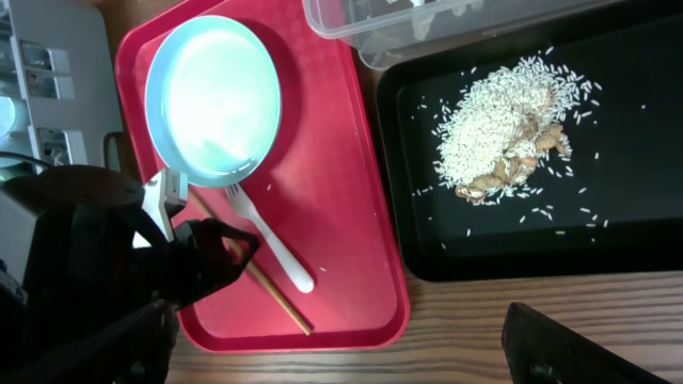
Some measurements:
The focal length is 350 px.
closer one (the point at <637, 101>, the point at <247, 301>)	point at <637, 101>
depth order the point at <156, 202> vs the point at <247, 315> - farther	point at <247, 315>
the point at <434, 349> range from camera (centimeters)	33.8
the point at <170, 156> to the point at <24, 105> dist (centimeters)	15.8
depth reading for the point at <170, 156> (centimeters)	40.8
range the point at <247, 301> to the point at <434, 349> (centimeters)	21.9
